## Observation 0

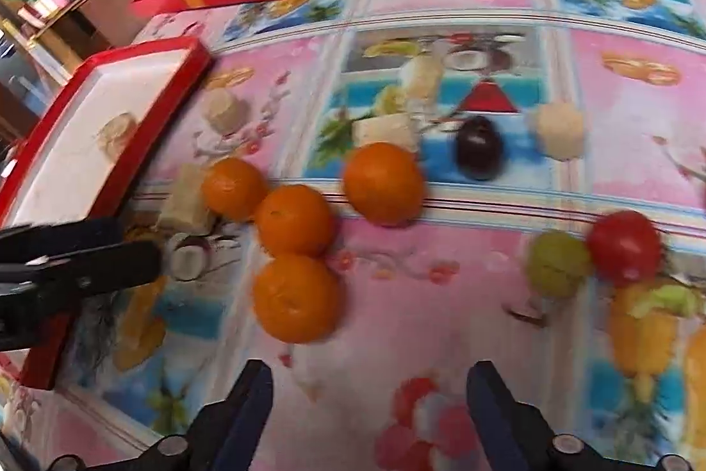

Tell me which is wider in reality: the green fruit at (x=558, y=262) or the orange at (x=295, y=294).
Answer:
the orange
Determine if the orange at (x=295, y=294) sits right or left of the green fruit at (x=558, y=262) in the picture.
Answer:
left
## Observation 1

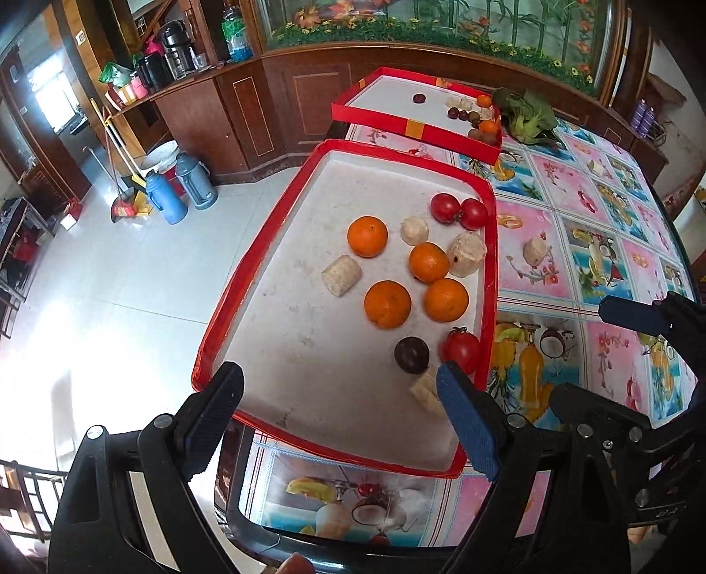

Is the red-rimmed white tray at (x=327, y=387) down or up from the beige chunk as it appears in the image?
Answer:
down
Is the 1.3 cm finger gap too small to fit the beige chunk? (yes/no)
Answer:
yes
